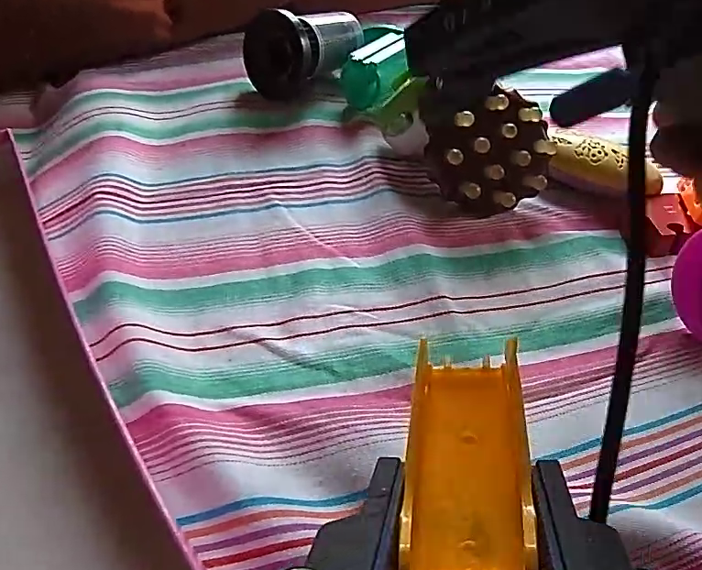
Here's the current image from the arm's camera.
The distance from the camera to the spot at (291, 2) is 407 millimetres.
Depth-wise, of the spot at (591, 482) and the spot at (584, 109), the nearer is the spot at (591, 482).
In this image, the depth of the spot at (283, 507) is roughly 160 millimetres.
